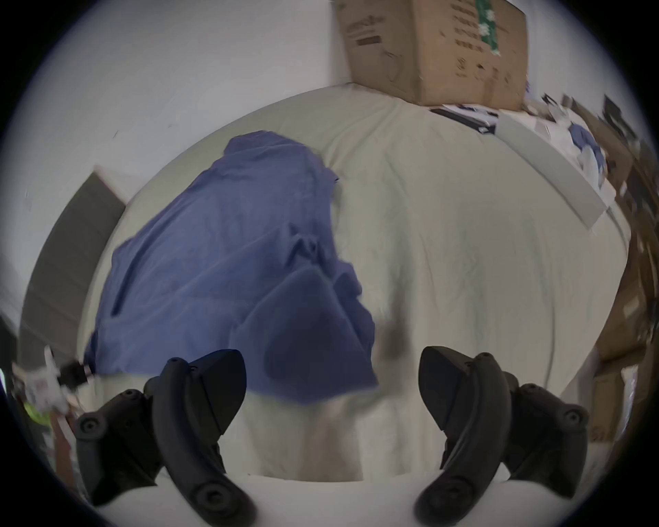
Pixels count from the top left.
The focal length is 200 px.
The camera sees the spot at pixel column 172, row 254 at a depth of 25.2 cm.
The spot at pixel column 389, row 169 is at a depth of 23.3 cm.
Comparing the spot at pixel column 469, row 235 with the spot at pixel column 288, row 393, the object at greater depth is the spot at pixel column 469, row 235.
